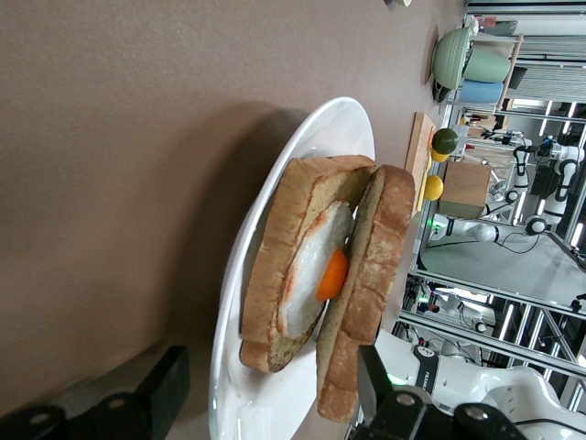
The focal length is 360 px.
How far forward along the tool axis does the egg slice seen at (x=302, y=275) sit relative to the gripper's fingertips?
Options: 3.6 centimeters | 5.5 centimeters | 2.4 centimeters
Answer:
2.4 centimeters
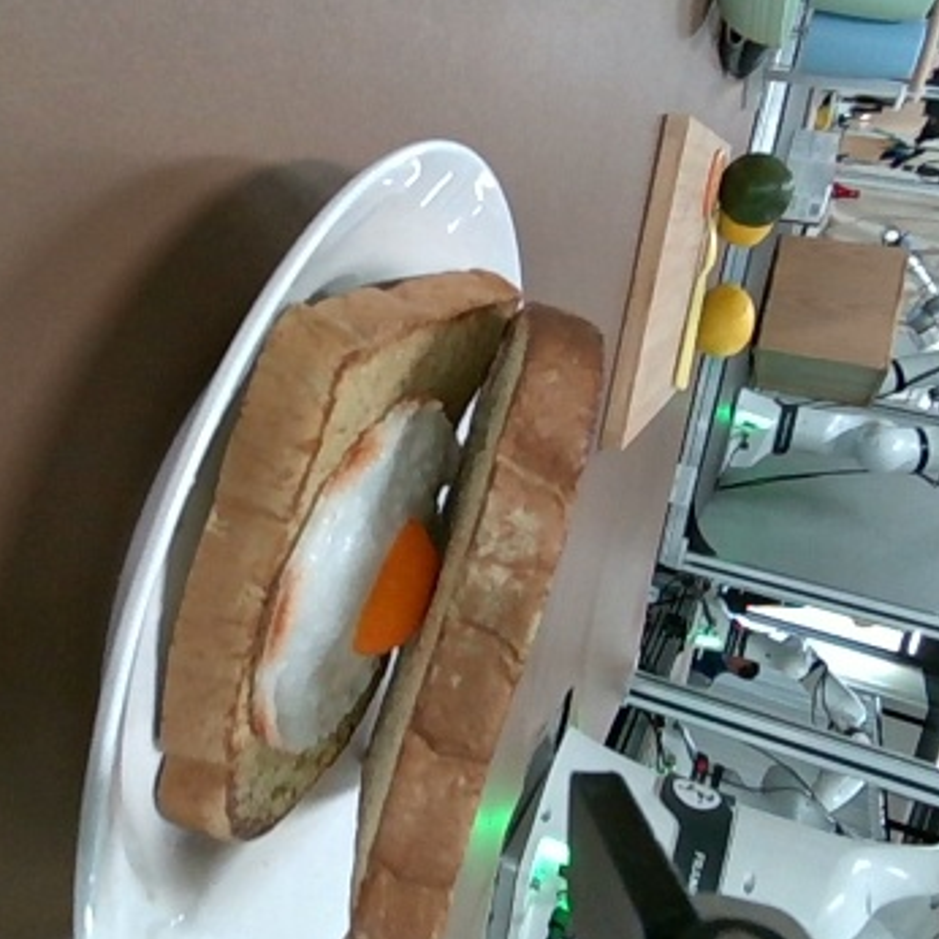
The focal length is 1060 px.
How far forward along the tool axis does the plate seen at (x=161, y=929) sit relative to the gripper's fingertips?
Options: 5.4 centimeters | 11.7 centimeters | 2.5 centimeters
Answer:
5.4 centimeters
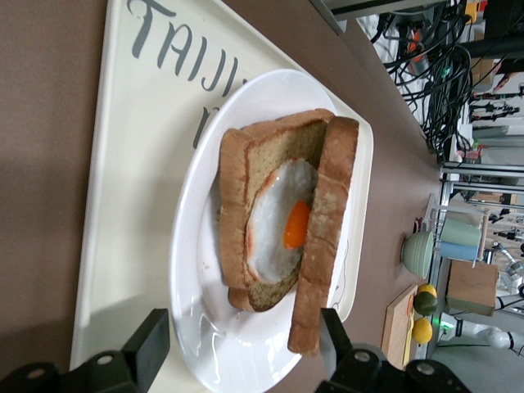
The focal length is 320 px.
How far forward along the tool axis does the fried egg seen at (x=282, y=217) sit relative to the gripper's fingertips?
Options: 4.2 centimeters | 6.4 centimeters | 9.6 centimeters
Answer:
4.2 centimeters
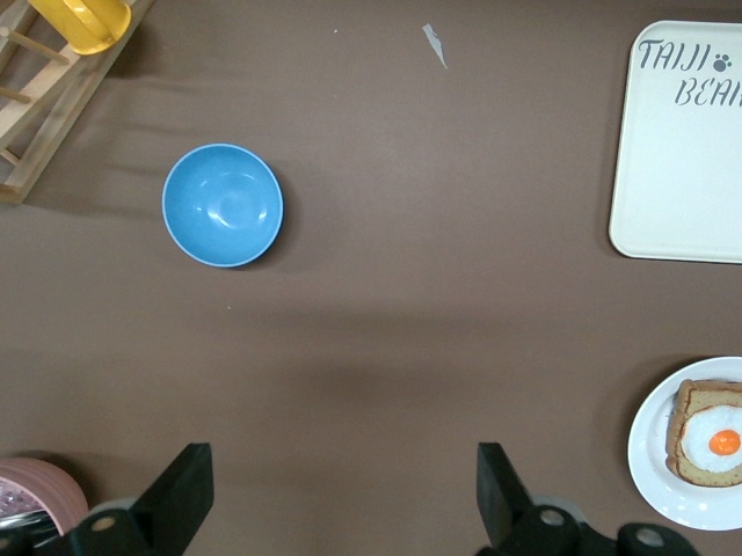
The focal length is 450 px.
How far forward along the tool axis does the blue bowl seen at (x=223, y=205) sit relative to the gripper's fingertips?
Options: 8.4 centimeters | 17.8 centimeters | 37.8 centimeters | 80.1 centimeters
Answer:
37.8 centimeters
